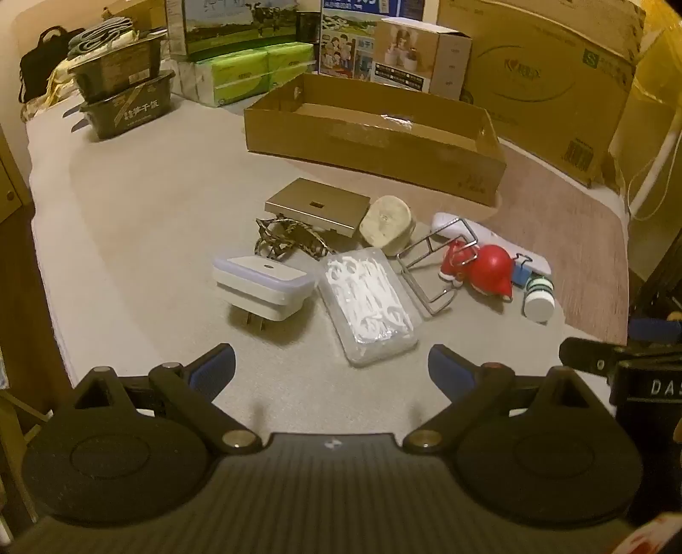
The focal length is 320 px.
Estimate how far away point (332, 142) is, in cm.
36.4
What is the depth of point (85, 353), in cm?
20.0
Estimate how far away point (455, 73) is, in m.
0.470
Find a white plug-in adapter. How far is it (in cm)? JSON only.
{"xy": [260, 285], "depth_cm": 19.7}
